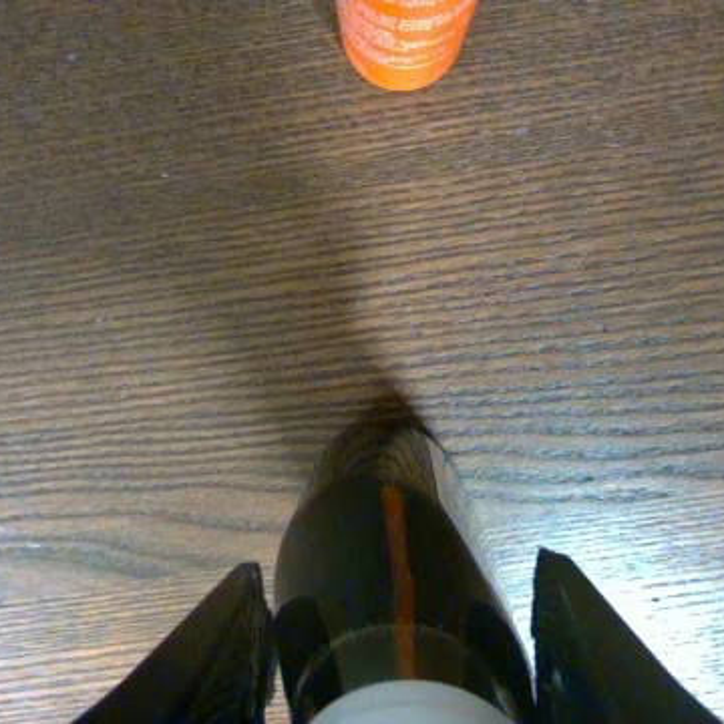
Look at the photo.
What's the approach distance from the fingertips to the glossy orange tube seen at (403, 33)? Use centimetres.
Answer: 5.7
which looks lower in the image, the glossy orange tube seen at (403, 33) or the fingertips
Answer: The fingertips.
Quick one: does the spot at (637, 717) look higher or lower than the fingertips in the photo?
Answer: Lower.
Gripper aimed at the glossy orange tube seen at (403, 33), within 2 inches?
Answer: No.
